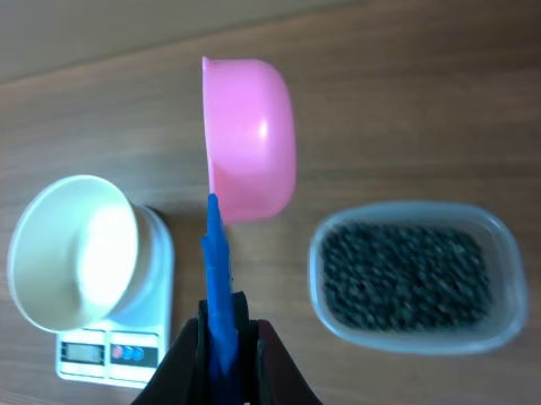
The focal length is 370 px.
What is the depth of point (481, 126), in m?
0.381
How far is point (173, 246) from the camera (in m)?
0.463
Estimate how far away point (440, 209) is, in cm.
30.6
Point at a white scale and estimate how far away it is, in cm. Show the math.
Position in the image: (110, 354)
Edges: (88, 381), (172, 250)
Size in pixels = √((172 − 88)² + (381 − 250)²) = 156 px
Real size ≈ 18.7 cm
Distance from the camera = focal length × real size ÷ size in pixels = 370 × 18.7 ÷ 156 = 44.4 cm
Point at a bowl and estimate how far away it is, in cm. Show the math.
Position in the image: (462, 216)
Edges: (418, 201), (418, 353)
Size in pixels = 353 − 201 = 152 px
Real size ≈ 12.4 cm
Distance from the camera = focal length × real size ÷ size in pixels = 370 × 12.4 ÷ 152 = 30.2 cm
